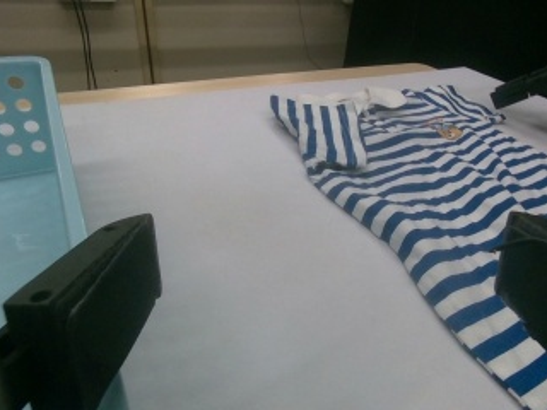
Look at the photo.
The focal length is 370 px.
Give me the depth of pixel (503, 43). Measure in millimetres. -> 1040 mm
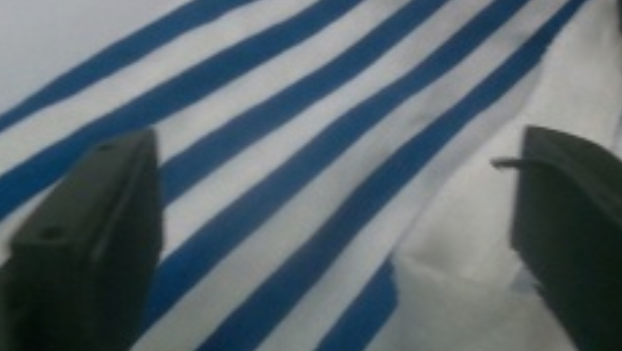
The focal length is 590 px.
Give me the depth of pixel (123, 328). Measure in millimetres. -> 77 mm
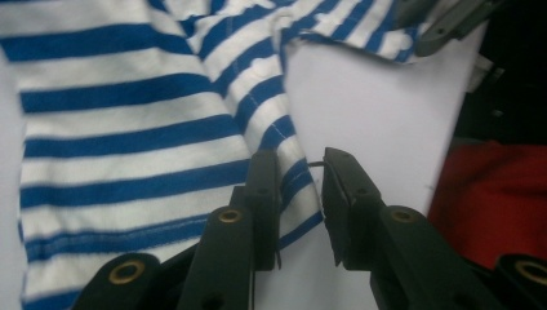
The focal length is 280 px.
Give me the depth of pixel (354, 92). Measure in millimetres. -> 163 mm
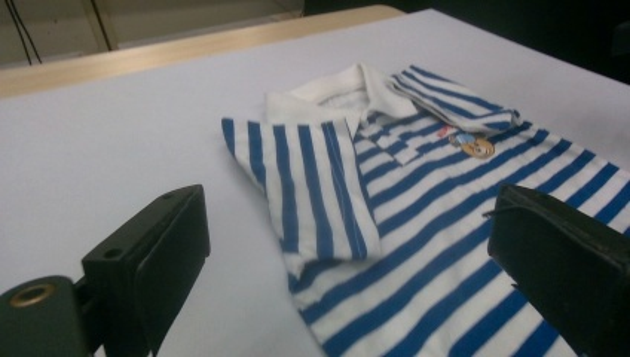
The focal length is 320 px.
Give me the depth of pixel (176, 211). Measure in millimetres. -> 77 mm
